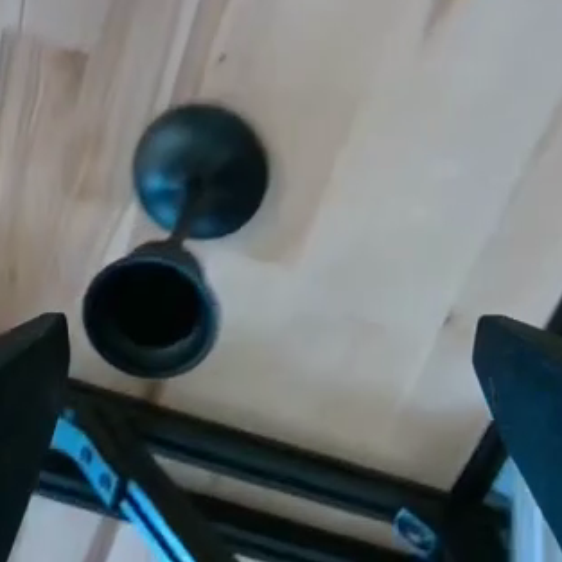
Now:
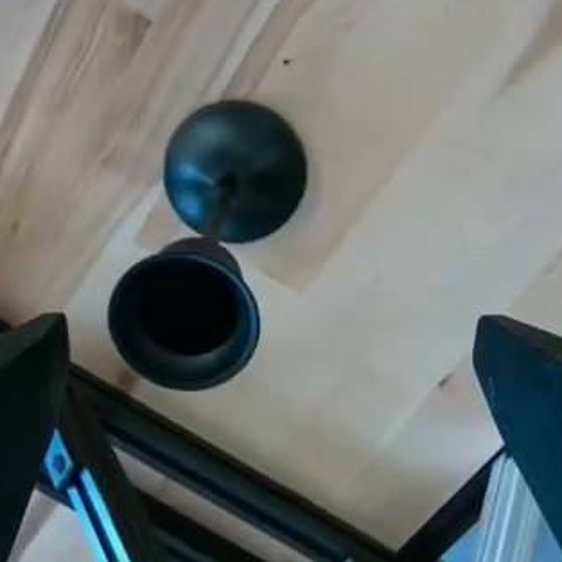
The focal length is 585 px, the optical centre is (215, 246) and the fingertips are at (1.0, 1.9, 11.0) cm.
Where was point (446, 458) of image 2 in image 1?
[468, 393]
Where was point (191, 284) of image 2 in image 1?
[154, 284]
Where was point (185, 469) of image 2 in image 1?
[228, 460]
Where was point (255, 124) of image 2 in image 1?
[206, 124]
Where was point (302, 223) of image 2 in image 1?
[274, 206]
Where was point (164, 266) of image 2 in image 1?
[123, 273]
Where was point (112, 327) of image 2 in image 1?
[91, 337]
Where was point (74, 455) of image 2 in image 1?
[117, 470]
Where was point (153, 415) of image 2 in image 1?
[188, 418]
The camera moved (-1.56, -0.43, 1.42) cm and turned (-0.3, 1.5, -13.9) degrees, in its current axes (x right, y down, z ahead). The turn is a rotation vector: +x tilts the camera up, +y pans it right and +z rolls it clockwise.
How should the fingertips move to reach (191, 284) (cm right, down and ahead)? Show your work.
Same point in image 1: (154, 284)
Lens distortion: small
Corrected for the turn = (154, 284) rotated by (0.3, -1.5, 13.9) degrees = (132, 263)
Disparity in x = 132 - 191 = -59 px
Pixels from centre = 132 - 215 = -83 px
Depth = (focal length × move right - pixels from centre × move ahead) / disparity = (585 × (-1.56) - (-83) × 1.42) / (-59) = (-912.6 - (-117.86)) / (-59) = -794.74 / (-59) = 13.5 cm
Right of the camera = (x - centre x) × depth / focal length = (191 - 215) × 13.5 / 585 = -0.6 cm
Down from the camera = (y - centre y) × depth / focal length = (284 - 246) × 13.5 / 585 = 0.9 cm
From the fingertips = (right, down, depth) - fingertips = (-0.6, 0.9, 13.5) - (1.0, 1.9, 11.0) = (-1.6, -1.0, 2.5) cm
Between the fingers? no
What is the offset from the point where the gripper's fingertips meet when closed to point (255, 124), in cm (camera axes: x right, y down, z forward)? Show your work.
Same point in image 1: (206, 124)
Lens distortion: small
Corrected for the turn = (206, 124) rotated by (0.3, -1.5, 13.9) degrees = (221, 120)
Disparity in x = 221 - 255 = -34 px
Pixels from centre = 221 - 215 = 6 px
Depth = (focal length × move right - pixels from centre × move ahead) / disparity = (585 × (-1.56) - 6 × 1.42) / (-34) = (-912.6 - 8.52) / (-34) = -921.12 / (-34) = 27.1 cm
Right of the camera = (x - centre x) × depth / focal length = (255 - 215) × 27.1 / 585 = 1.9 cm
Down from the camera = (y - centre y) × depth / focal length = (124 - 246) × 27.1 / 585 = -5.7 cm
From the fingertips = (right, down, depth) - fingertips = (1.9, -5.7, 27.1) - (1.0, 1.9, 11.0) = (0.9, -7.6, 16.1) cm
Between the fingers? no
